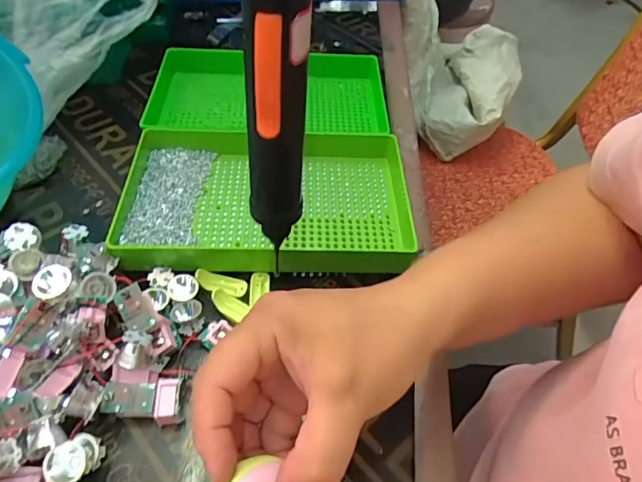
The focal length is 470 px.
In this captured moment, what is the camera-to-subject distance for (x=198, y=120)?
51.7 centimetres

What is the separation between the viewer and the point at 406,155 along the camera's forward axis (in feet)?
1.625

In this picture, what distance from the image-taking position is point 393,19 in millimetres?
673

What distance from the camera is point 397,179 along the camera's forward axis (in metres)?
0.465

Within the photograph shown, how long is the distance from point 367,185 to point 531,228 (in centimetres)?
18.7

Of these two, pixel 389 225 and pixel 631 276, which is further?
pixel 389 225

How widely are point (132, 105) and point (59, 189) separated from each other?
141 mm

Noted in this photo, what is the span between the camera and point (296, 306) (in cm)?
23.2

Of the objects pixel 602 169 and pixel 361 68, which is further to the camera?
pixel 361 68

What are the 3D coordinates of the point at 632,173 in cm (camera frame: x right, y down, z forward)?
(17.8, -3.8, 27.1)

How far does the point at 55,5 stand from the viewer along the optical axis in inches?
18.99

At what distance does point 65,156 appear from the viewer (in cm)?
48.1

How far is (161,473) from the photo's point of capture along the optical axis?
30.5 centimetres

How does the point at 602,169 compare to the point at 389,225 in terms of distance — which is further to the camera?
the point at 389,225

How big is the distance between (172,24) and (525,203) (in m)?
0.523

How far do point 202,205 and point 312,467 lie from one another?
11.19 inches

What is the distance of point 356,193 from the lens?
0.455 m

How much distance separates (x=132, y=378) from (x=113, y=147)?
271mm

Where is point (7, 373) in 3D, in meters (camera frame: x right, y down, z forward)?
(-0.194, 0.082, 0.294)

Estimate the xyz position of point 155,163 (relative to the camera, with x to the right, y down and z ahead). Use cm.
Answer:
(-16.0, -7.5, 45.7)

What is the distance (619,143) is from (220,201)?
31.5cm

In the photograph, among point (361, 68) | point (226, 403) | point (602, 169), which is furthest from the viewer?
point (361, 68)

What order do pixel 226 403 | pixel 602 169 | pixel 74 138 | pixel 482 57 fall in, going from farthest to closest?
pixel 482 57
pixel 74 138
pixel 602 169
pixel 226 403
